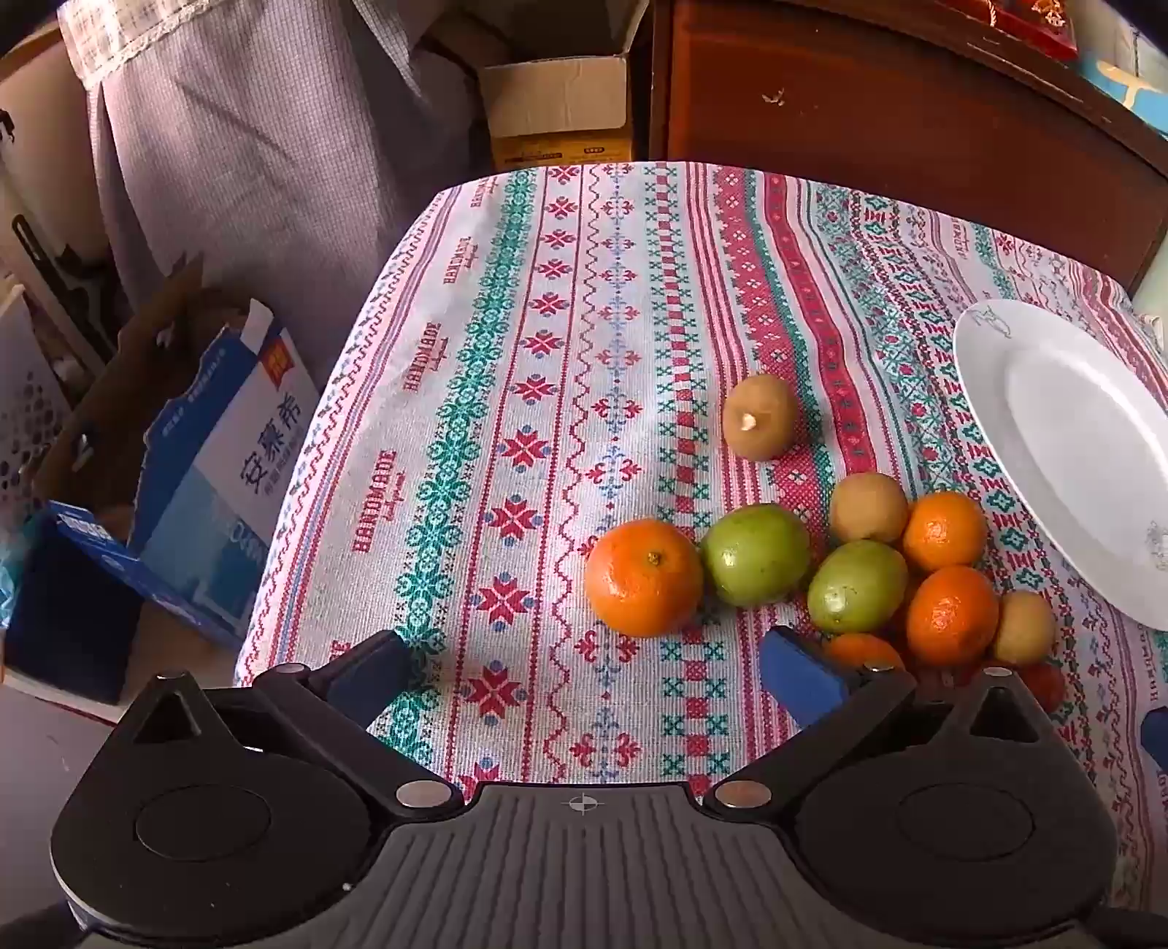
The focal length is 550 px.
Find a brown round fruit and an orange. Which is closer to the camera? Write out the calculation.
Brown round fruit: pixel (760, 409), depth: about 18.0 cm
Orange: pixel (642, 571), depth: about 14.2 cm
Comparison: 14.2 < 18.0
Closer to the camera: orange
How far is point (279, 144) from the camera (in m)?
0.31
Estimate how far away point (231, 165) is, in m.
0.31
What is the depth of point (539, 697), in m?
0.15
